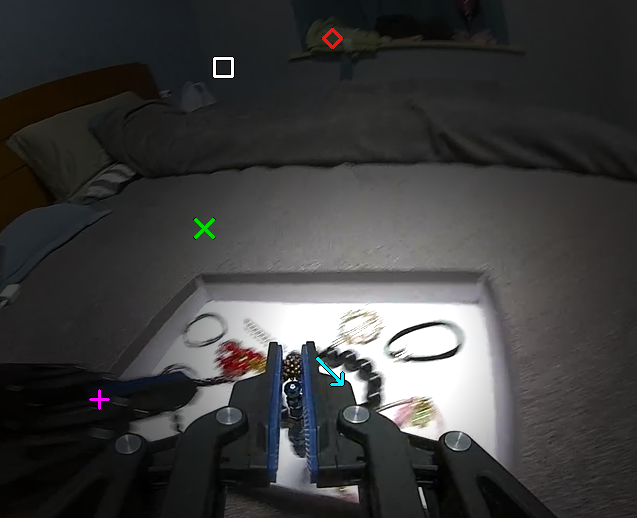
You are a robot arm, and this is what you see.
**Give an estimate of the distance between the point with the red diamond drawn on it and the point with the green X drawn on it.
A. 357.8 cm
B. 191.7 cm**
B.

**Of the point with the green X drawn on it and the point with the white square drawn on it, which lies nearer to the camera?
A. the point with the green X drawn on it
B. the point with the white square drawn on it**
A.

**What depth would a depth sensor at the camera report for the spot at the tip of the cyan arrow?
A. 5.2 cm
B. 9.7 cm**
B.

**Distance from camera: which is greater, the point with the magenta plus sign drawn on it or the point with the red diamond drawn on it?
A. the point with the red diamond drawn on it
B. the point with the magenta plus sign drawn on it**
A.

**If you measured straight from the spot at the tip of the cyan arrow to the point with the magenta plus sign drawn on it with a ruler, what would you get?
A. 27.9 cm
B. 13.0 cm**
B.

